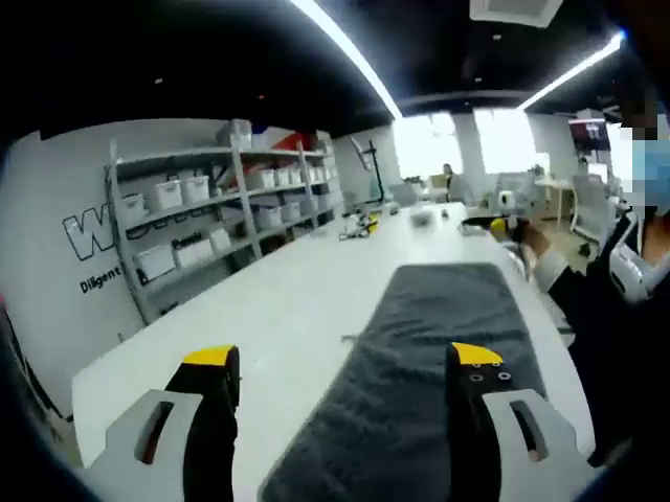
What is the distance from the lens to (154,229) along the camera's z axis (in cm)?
184.0

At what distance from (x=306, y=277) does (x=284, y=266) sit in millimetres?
232

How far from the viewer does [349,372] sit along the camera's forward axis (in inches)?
12.90

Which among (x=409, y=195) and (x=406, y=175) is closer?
(x=409, y=195)

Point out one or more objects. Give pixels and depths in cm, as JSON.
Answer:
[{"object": "white desk", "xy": [283, 303], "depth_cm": 63.3}]

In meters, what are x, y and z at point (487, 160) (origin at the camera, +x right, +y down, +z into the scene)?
(3.612, -2.153, 4.213)

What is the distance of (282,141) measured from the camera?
407.4 centimetres

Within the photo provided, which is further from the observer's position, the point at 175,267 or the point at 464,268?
the point at 175,267

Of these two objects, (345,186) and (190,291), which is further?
(345,186)

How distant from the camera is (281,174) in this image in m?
3.125

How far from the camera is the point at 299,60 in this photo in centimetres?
212.7

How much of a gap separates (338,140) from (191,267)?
512.7cm

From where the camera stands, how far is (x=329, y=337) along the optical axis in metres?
0.441

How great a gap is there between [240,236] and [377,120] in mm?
4640

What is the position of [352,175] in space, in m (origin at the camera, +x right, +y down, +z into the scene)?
(0.331, -1.941, 5.631)

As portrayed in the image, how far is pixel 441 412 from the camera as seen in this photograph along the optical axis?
20.9cm

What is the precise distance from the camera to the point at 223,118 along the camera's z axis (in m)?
2.712

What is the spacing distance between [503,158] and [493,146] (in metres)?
0.364
